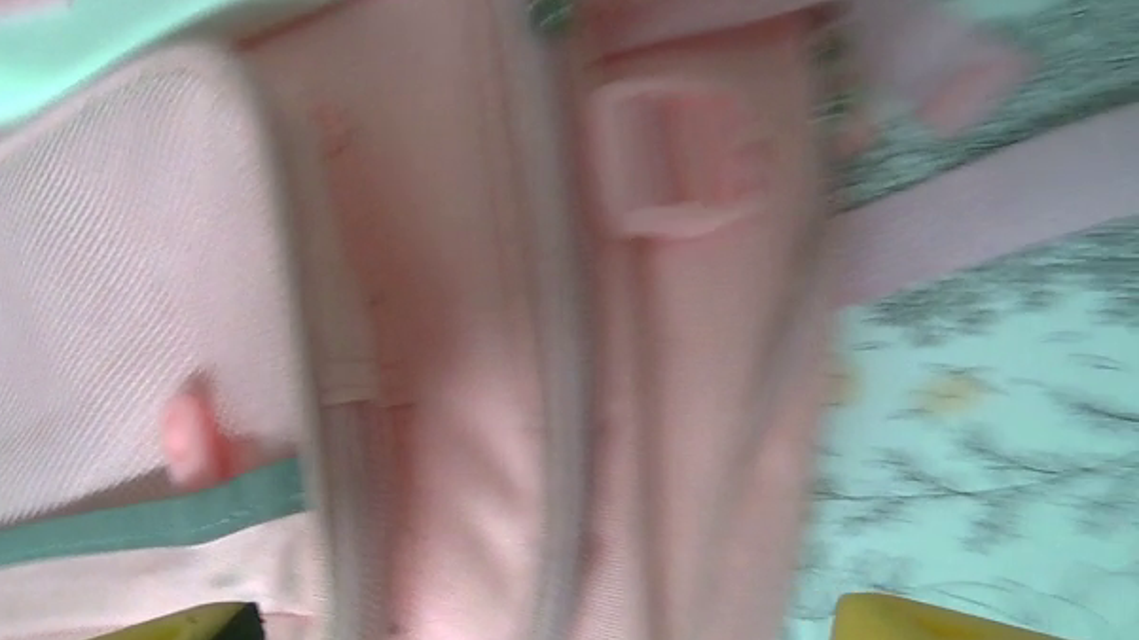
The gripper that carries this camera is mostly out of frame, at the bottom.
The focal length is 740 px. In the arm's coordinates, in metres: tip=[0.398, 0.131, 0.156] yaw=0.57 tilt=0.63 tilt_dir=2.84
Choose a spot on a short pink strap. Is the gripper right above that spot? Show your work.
Short pink strap: at (1060, 182)
Spot straight below the gripper: (677, 533)
Offset right in the picture: about 0.082 m
Offset up in the picture: about 0.079 m
Picture right, in the arm's axes = (cos(yaw), sin(yaw)) = (cos(0.57), sin(0.57)) = (0.842, 0.540)
Picture up, in the arm's axes = (-sin(yaw), cos(yaw)) = (-0.540, 0.842)
Move = offset right * picture right + offset up * picture up = 0.082 * (0.842, 0.540) + 0.079 * (-0.540, 0.842) = (0.026, 0.111) m
New position = tip + move = (0.398, 0.131) + (0.026, 0.111) = (0.424, 0.242) m
Length of the move = sqrt(0.026^2 + 0.111^2) = 0.114 m
Lined up (within 0.02 m)? 0.114 >= 0.02, so no
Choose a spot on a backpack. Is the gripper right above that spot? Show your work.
Backpack: at (395, 319)
Spot straight below the gripper: (677, 533)
Offset right in the picture: about -0.050 m
Offset up in the picture: about 0.045 m
Picture right, in the arm's axes = (cos(yaw), sin(yaw)) = (cos(0.57), sin(0.57)) = (0.842, 0.540)
Picture up, in the arm's axes = (-sin(yaw), cos(yaw)) = (-0.540, 0.842)
Move = offset right * picture right + offset up * picture up = -0.050 * (0.842, 0.540) + 0.045 * (-0.540, 0.842) = (-0.066, 0.011) m
New position = tip + move = (0.398, 0.131) + (-0.066, 0.011) = (0.332, 0.142) m
Length of the move = sqrt((-0.066)^2 + 0.011^2) = 0.067 m
Lined up (within 0.02 m)? 0.067 >= 0.02, so no
